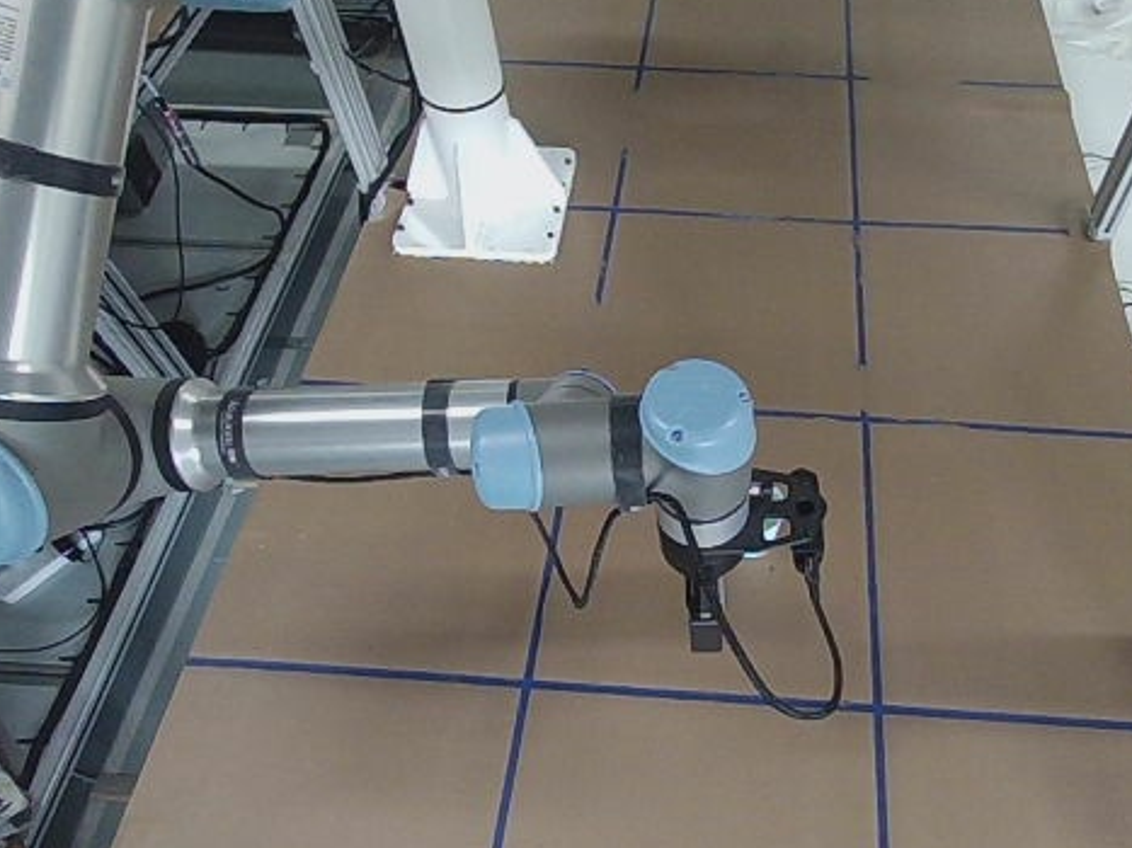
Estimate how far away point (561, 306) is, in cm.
136.0
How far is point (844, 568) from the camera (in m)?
1.11
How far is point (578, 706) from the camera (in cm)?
100.9
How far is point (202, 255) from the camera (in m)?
2.45
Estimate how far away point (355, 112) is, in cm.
133.3
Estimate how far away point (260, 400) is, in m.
0.73
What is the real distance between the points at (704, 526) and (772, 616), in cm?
43.8
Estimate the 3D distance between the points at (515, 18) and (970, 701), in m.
1.56
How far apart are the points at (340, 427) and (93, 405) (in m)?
0.17
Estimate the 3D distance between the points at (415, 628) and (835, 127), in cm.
112.8
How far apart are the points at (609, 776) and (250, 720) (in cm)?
41.0
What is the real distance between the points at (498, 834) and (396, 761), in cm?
14.1
